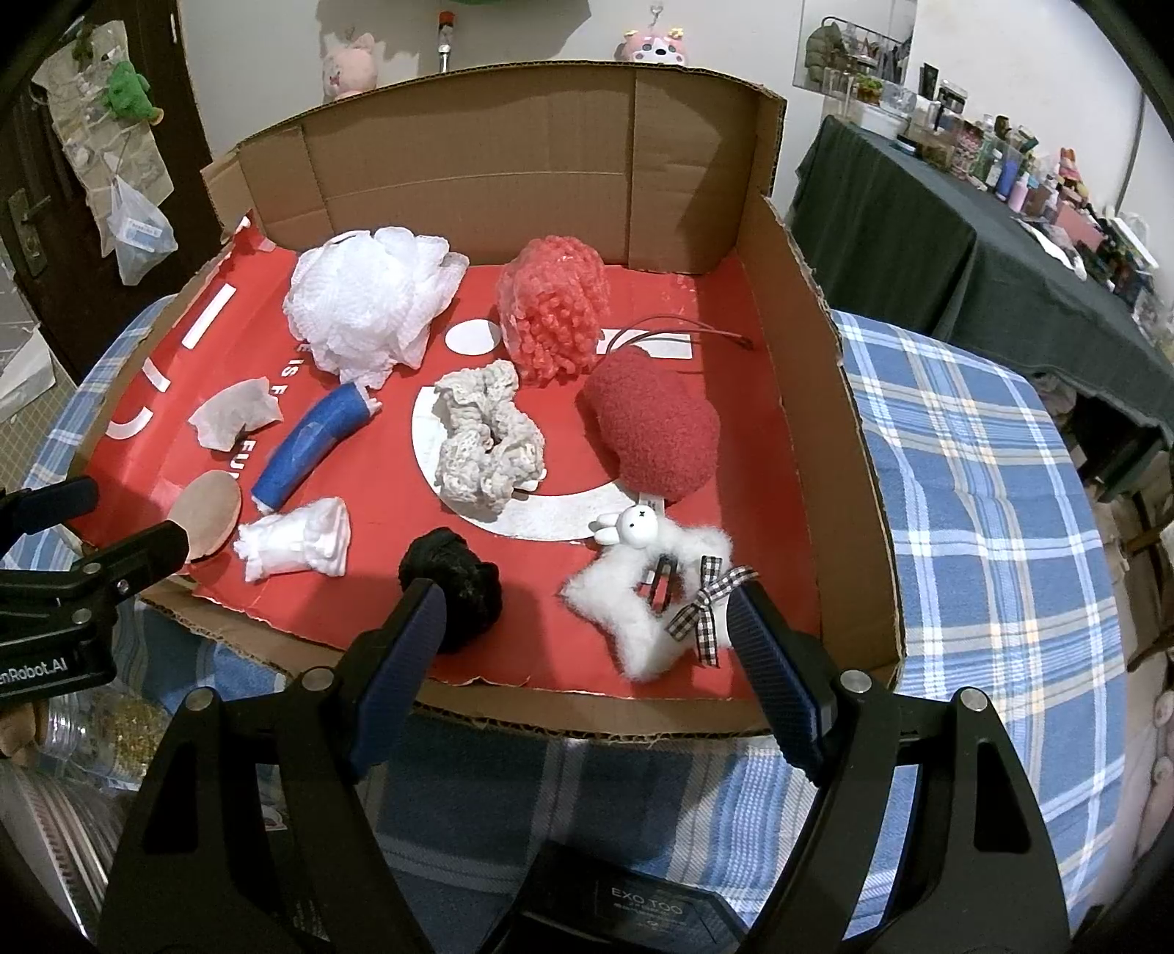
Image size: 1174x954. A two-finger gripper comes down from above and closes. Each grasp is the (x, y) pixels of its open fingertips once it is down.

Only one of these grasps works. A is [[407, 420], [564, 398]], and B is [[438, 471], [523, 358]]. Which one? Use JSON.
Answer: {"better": "A", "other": "finger_hits_object"}

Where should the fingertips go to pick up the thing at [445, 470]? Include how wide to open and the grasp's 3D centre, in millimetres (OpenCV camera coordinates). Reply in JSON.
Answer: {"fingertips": [[423, 464], [569, 462]], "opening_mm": 62, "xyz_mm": [-37, -2, 183]}

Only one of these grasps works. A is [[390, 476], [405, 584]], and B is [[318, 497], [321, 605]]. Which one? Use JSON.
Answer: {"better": "B", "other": "misses"}

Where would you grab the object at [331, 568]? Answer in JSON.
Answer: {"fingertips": [[297, 612], [299, 498]]}

